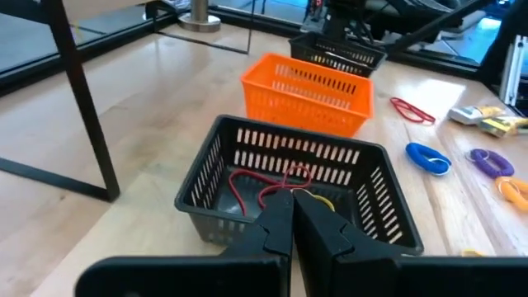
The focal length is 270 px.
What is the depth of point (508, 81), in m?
0.541
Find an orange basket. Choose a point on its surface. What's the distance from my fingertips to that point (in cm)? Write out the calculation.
Where the fingertips would meet: at (290, 197), depth ≈ 11.0 cm
Orange basket: at (314, 110), depth ≈ 29.7 cm
Forward = object depth - fingertip depth = 29.7 - 11.0 = 18.7 cm
Right of the fingertips ≈ 4.4 cm
Down from the fingertips ≈ -6.5 cm
Total distance = √(forward² + right² + down²) = √(18.7² + 4.4² + (-6.5)²) = 20.3 cm
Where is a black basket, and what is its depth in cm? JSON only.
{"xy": [310, 53], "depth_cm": 44.6}
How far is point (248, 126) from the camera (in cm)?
24.6
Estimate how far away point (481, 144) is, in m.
0.389
